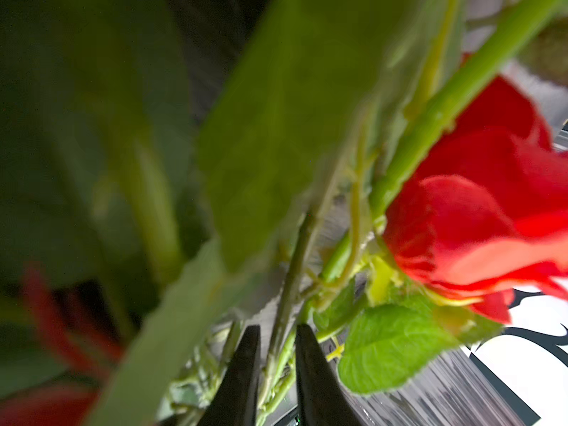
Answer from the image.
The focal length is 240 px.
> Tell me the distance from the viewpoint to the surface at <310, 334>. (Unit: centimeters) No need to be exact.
Roughly 9cm
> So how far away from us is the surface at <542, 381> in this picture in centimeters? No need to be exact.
Roughly 52cm
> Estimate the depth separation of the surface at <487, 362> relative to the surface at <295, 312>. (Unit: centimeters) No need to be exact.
Roughly 45cm
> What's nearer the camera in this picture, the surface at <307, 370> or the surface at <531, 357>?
The surface at <307, 370>
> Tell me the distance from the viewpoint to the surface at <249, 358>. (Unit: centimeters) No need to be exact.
Roughly 7cm
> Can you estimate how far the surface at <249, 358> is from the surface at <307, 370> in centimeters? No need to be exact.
Roughly 2cm
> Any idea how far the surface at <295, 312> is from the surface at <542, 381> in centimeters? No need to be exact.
Roughly 72cm
